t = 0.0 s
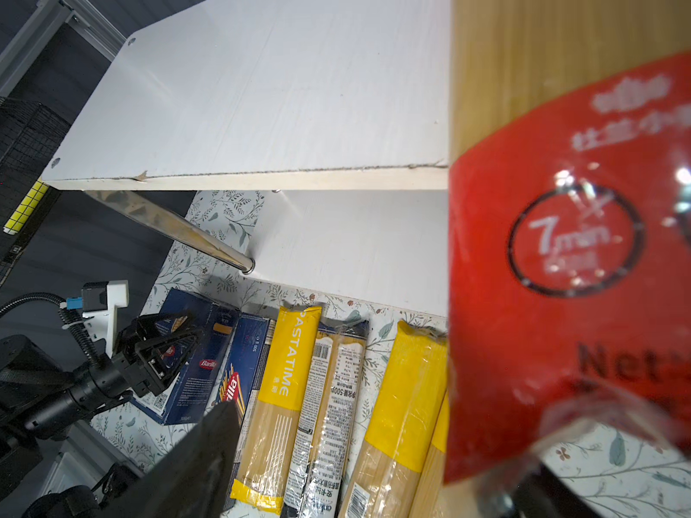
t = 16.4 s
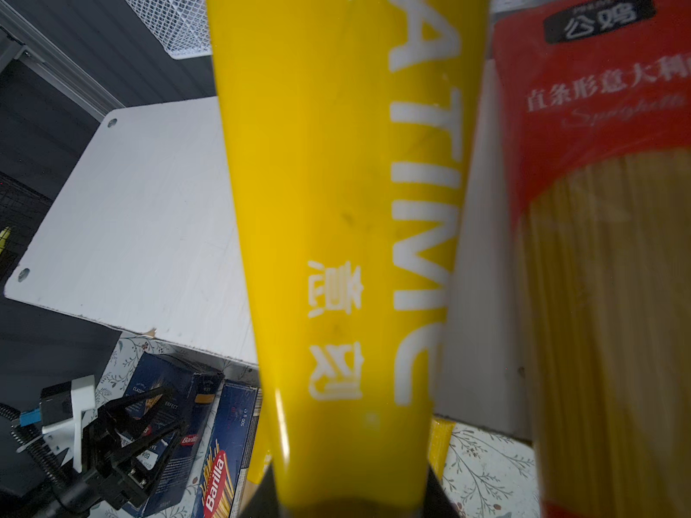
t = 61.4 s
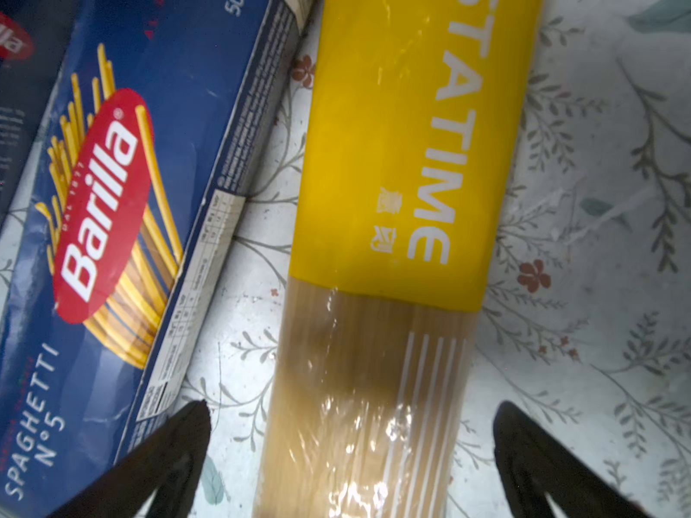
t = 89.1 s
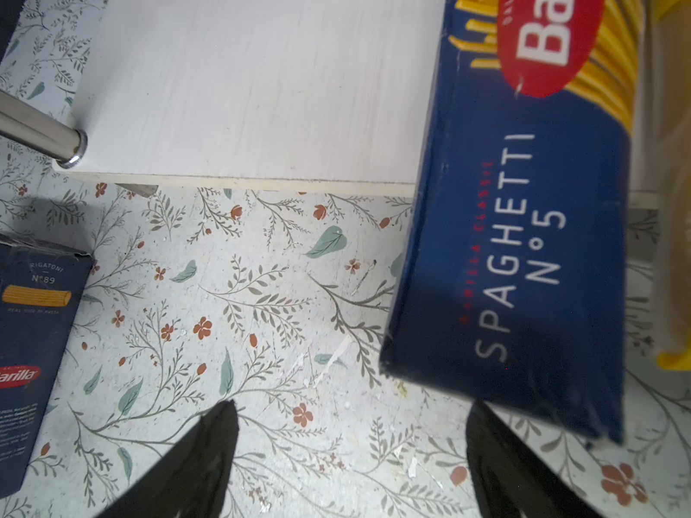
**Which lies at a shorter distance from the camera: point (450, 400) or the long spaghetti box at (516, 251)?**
The long spaghetti box at (516, 251).

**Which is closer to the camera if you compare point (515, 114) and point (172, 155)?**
Point (515, 114).

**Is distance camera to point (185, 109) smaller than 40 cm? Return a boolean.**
True

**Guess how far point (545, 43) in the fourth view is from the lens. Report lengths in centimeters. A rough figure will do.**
10 cm.

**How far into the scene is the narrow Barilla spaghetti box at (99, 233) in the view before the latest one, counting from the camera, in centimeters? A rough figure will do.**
11 cm.

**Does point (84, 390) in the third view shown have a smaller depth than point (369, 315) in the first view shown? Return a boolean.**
True

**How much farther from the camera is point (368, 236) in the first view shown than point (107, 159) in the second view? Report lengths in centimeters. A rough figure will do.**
16 cm.

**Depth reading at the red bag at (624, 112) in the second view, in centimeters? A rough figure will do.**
11 cm.

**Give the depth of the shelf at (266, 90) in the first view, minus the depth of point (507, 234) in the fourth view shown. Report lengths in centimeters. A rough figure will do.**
9 cm.

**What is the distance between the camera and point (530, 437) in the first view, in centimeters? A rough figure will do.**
6 cm.

